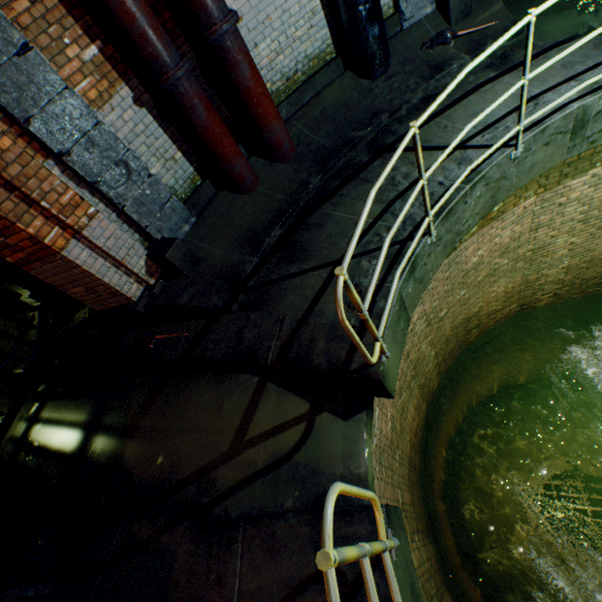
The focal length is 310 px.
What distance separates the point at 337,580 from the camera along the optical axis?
2116mm

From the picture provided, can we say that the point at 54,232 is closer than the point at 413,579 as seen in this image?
No

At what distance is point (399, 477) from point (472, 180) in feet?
13.9

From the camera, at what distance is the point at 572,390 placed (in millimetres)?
10406

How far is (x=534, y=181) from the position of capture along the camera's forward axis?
14.7 ft

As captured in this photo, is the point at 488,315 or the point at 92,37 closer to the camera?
the point at 92,37

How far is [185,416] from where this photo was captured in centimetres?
370

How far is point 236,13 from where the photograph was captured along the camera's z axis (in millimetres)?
3795

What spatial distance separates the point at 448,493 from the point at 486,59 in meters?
11.7

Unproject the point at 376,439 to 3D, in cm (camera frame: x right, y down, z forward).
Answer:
(92, 169, 376)

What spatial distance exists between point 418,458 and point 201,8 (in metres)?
8.08

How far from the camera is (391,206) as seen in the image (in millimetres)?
3810

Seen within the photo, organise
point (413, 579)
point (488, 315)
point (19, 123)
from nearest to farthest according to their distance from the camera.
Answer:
point (413, 579) < point (19, 123) < point (488, 315)

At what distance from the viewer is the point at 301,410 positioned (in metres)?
3.25

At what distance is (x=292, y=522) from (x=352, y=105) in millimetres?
5789

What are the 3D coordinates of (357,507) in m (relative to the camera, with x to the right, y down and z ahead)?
(0.43, 1.58, 2.35)

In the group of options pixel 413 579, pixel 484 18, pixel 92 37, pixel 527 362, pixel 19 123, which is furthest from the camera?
pixel 527 362

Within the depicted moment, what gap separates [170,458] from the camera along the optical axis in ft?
11.4

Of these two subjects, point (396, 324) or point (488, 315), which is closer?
point (396, 324)

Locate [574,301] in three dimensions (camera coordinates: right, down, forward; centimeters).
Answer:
(624, 3, 712)

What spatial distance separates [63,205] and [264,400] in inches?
124

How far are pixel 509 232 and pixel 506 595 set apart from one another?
10480 mm

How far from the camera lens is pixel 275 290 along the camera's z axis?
12.8ft
